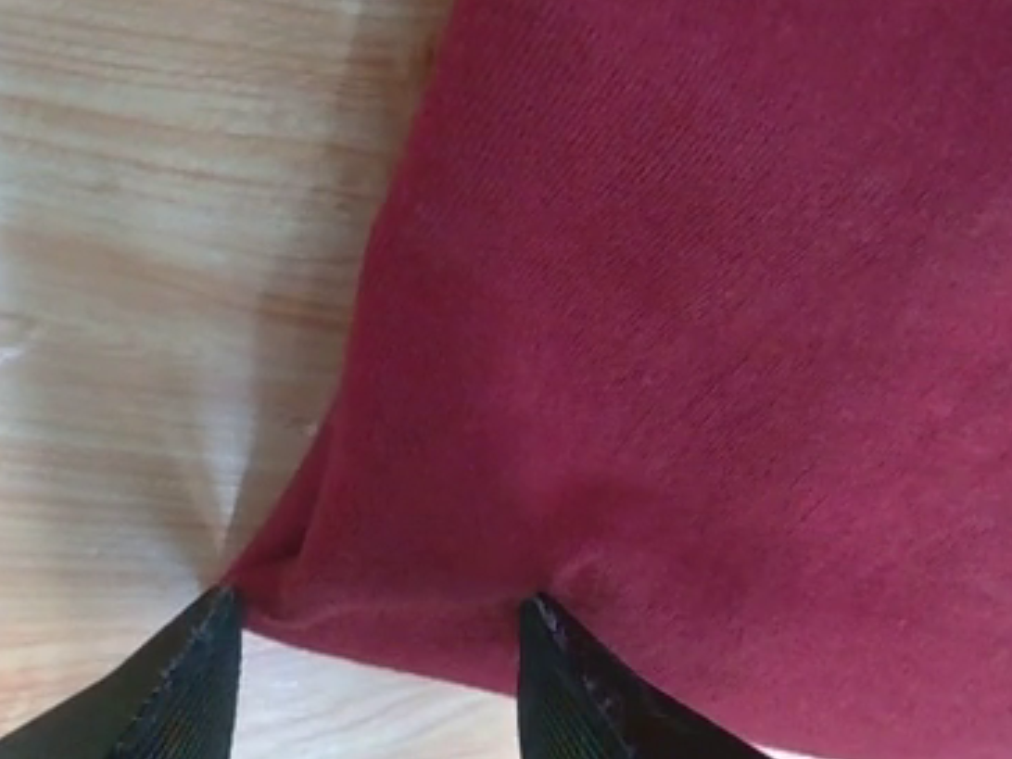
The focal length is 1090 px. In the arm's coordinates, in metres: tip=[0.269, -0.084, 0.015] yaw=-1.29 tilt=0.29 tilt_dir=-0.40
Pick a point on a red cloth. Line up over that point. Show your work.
Red cloth: at (804, 323)
Spot straight below the gripper: (371, 614)
Error right in the picture: about 0.054 m
Error up in the picture: about 0.042 m
Picture right, in the arm's axes = (cos(yaw), sin(yaw)) = (cos(-1.29), sin(-1.29)) = (0.277, -0.961)
Picture up, in the arm's axes = (-sin(yaw), cos(yaw)) = (0.961, 0.277)
Move = error right * picture right + error up * picture up = 0.054 * (0.277, -0.961) + 0.042 * (0.961, 0.277) = (0.055, -0.040) m
New position = tip + move = (0.269, -0.084) + (0.055, -0.040) = (0.324, -0.124) m
Distance to move = sqrt(0.055^2 + (-0.040)^2) = 0.068 m
Lined up already (within 0.02 m)? 0.068 >= 0.02, so no
